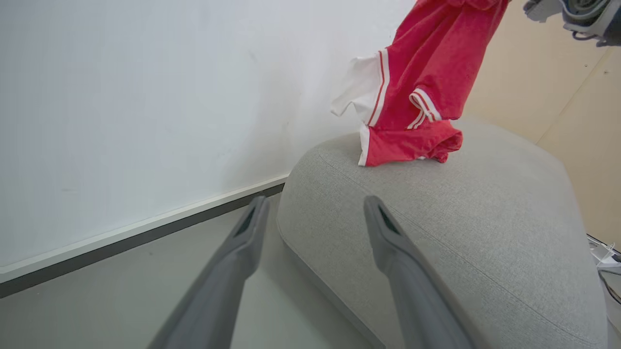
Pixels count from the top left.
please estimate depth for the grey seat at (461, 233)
34.7 cm
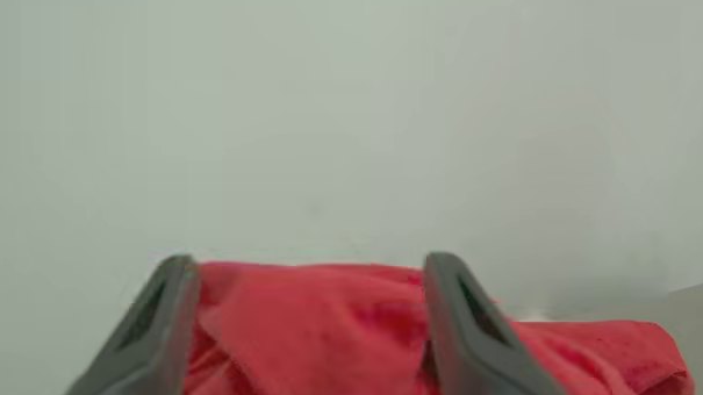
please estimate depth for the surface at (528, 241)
108.6 cm
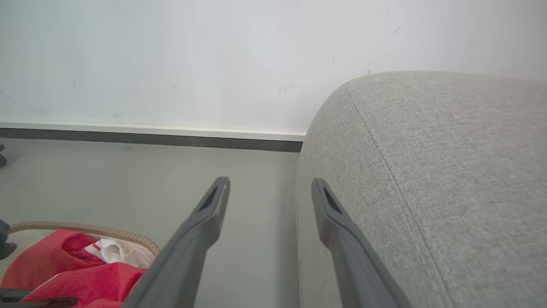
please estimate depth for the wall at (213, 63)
49.3 cm
